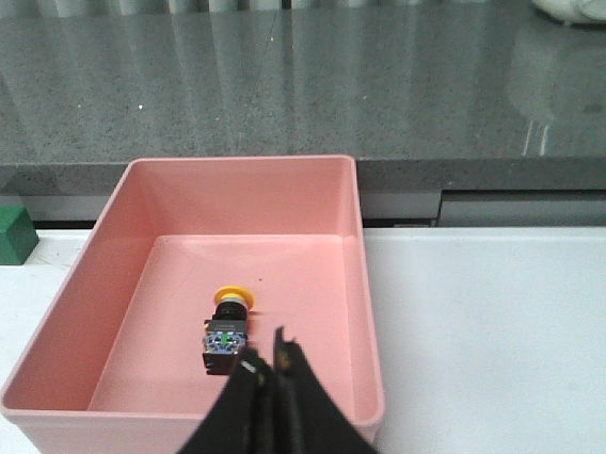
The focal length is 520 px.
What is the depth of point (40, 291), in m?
0.559
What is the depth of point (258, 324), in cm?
49.6
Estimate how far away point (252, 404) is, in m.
0.088
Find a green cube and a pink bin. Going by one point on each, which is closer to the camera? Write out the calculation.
Green cube: pixel (2, 234), depth ≈ 57.1 cm
Pink bin: pixel (109, 388), depth ≈ 44.6 cm
Compare the depths: 44.6 < 57.1
Closer: pink bin
